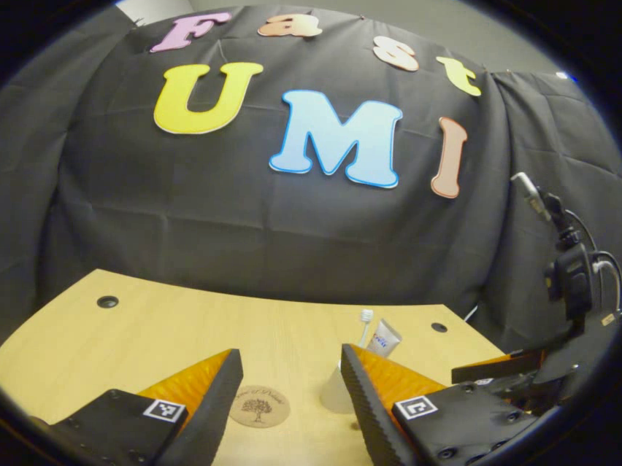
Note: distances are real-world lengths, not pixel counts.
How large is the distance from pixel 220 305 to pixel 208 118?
65.2 cm

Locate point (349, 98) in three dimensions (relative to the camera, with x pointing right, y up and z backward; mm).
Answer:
(145, 536, -690)

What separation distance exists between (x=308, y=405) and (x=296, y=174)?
2.208 feet

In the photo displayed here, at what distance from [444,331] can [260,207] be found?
0.718 meters

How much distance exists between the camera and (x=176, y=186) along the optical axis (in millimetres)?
638

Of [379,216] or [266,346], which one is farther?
[379,216]

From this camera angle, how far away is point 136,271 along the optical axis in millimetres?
652

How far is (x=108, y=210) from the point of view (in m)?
0.580

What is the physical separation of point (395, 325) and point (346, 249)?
1.049 ft

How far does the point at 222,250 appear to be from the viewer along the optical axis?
0.708m

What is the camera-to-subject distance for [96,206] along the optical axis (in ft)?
1.840

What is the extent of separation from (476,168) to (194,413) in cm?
110.2

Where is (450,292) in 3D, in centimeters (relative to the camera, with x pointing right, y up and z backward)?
(61.7, -27.9, -86.0)

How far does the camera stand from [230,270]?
72.4 centimetres

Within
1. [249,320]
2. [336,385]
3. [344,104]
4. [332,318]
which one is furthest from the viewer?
[344,104]

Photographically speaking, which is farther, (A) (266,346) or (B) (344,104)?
(B) (344,104)

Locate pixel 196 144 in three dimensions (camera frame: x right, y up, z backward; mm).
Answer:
(-354, 326, -625)

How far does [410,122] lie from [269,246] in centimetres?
71.2

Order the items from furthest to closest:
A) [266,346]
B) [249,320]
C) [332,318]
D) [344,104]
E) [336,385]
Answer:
[344,104], [332,318], [249,320], [266,346], [336,385]

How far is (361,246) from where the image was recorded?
2.516ft

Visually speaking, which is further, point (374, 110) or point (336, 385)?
point (374, 110)

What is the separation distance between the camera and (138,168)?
1.926 feet

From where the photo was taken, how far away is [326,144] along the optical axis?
0.708 m
